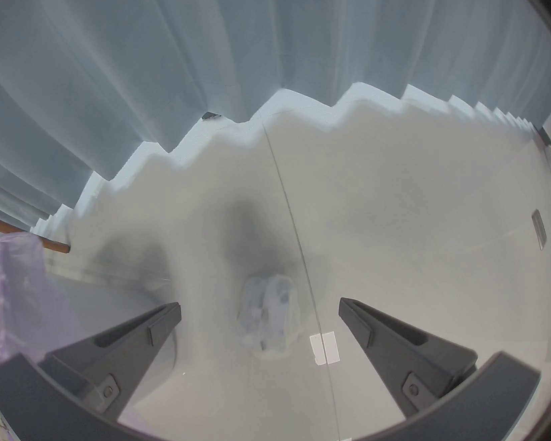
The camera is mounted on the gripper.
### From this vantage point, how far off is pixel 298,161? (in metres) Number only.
0.320

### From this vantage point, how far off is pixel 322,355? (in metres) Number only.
0.199

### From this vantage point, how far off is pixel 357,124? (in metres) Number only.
0.342

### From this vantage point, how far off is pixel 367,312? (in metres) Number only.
0.074

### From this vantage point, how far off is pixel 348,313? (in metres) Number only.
0.088

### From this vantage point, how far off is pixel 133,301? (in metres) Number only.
0.237

